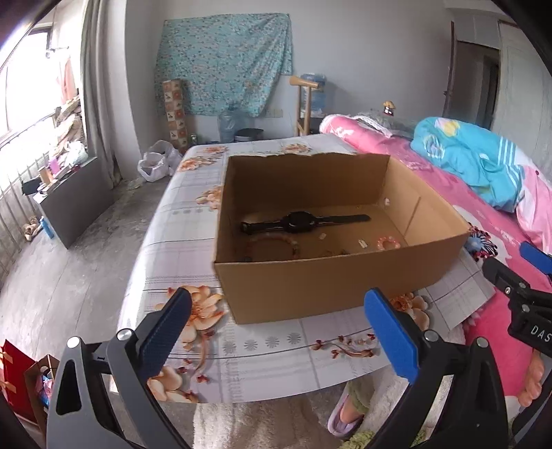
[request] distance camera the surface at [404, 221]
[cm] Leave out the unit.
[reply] 32.7
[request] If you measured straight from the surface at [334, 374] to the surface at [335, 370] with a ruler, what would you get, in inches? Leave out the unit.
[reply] 0.2
